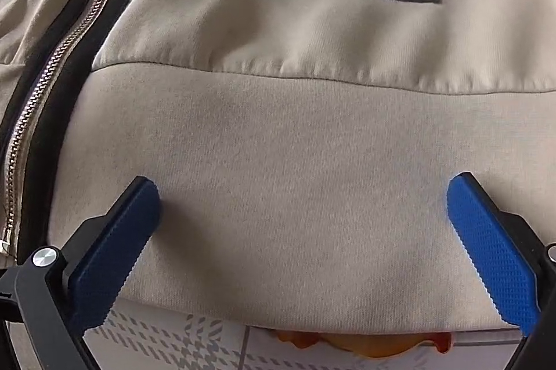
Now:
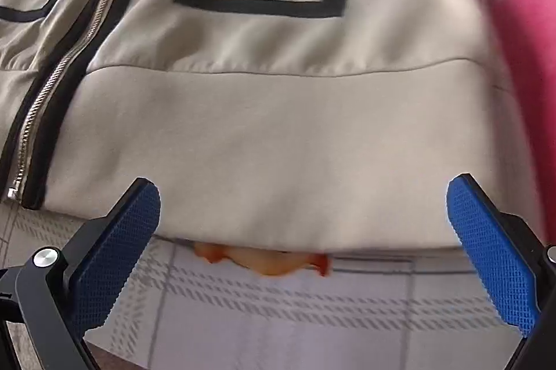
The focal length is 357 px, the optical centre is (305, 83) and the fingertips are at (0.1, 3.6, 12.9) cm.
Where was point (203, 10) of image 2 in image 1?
out of view
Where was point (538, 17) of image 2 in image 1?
out of view
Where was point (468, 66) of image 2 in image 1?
out of view
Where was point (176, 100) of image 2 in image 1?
[233, 118]
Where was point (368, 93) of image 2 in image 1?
[497, 122]
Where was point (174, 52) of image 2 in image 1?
[222, 40]
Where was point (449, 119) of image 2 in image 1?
out of view
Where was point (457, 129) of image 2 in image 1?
out of view
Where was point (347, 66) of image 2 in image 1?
[467, 80]
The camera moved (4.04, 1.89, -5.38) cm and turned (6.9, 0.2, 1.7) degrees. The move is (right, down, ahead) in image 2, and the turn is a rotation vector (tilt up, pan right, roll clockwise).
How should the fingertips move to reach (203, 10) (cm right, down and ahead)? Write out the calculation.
In image 1: out of view, so can't triangulate
Estimated depth ≈ 21.7 cm
Right of the camera ≈ -6.5 cm
Down from the camera ≈ -4.6 cm
From the fingertips = (right, down, depth) - fingertips = (-6.5, -4.6, 21.7) - (0.1, 3.6, 12.9) = (-6.6, -8.2, 8.8) cm
Is that point where the fingertips would close? no
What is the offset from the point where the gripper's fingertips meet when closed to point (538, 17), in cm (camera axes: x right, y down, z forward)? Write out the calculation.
In image 1: out of view, so can't triangulate
Estimated depth ≈ 21.6 cm
Right of the camera ≈ 16.9 cm
Down from the camera ≈ -4.8 cm
From the fingertips = (right, down, depth) - fingertips = (16.9, -4.8, 21.6) - (0.1, 3.6, 12.9) = (16.8, -8.4, 8.7) cm
Is that point where the fingertips would close? no
